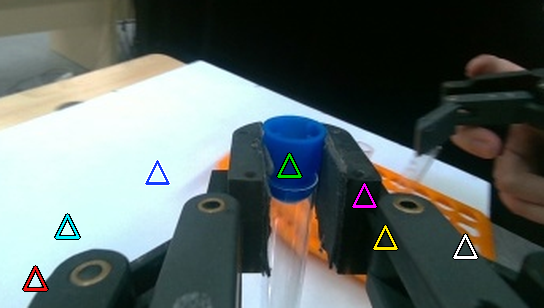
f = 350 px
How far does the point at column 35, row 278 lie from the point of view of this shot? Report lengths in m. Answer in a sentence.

The distance from the camera to the point at column 35, row 278 is 0.240 metres.

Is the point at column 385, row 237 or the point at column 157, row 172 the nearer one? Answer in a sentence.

Of the two, the point at column 385, row 237 and the point at column 157, row 172, the one nearest the camera is the point at column 385, row 237.

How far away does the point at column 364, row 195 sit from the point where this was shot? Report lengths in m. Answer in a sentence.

The point at column 364, row 195 appears at a camera distance of 0.080 metres.

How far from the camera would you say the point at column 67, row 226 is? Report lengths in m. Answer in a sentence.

From the viewpoint of this photo, the point at column 67, row 226 is 0.281 metres away.

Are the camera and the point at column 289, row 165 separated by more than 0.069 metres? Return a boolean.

true

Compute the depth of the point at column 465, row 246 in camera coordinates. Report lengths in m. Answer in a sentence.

Relative to the camera, the point at column 465, row 246 sits at a depth of 0.062 metres.

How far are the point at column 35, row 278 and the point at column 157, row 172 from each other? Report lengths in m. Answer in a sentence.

As the crow flies, the point at column 35, row 278 to the point at column 157, row 172 is 0.147 metres.

